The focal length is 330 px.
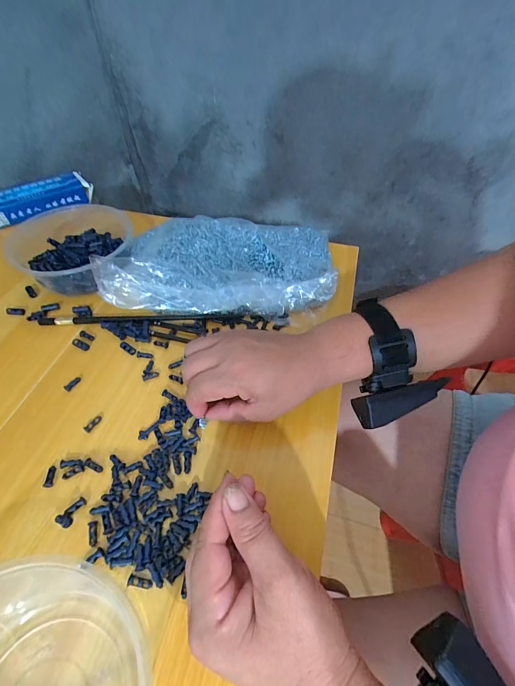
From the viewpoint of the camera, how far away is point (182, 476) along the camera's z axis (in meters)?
0.273

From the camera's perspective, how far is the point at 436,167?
2.279 feet

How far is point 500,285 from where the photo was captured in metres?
0.249

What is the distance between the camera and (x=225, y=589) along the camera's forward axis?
0.176 m

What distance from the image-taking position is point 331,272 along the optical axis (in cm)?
35.2

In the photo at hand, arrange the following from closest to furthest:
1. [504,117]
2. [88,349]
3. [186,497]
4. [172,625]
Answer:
[172,625]
[186,497]
[88,349]
[504,117]

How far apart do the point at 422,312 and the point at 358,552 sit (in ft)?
1.973

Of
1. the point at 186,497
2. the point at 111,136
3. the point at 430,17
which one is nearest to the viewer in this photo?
the point at 186,497

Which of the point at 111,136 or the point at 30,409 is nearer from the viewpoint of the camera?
the point at 30,409

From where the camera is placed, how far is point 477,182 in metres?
0.691

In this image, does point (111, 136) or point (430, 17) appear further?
point (111, 136)

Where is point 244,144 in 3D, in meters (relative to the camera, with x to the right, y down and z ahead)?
(-0.031, -0.458, 0.752)

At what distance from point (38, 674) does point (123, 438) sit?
150 millimetres

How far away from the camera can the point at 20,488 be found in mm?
264

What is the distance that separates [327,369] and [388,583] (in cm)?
59.3

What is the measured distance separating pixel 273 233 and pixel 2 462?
0.387 m

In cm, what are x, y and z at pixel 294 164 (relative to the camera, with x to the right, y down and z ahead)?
(8.9, -42.4, 77.6)

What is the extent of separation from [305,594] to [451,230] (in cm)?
84.5

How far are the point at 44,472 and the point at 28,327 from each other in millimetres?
182

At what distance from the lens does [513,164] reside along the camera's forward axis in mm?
659

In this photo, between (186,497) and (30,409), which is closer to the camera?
(186,497)

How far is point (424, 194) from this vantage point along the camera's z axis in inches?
28.71

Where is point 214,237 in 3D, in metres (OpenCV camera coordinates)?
(-0.055, -0.138, 0.424)
